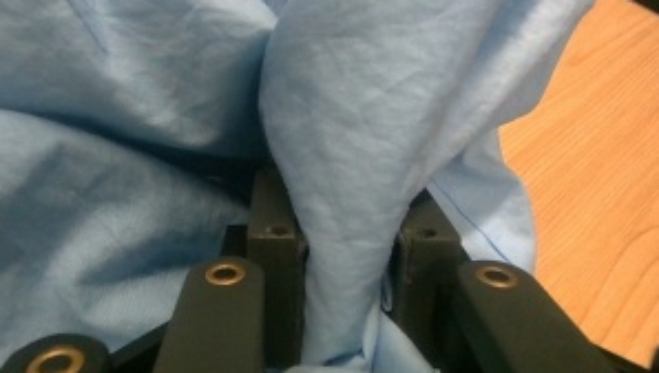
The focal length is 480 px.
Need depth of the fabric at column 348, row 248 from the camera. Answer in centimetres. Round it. 9cm
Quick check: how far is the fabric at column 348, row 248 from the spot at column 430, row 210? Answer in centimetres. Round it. 2cm
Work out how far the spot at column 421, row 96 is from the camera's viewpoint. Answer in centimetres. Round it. 8cm
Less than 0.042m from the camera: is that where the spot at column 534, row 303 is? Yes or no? No
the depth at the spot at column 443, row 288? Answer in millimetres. 83mm
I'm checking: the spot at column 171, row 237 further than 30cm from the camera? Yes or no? No
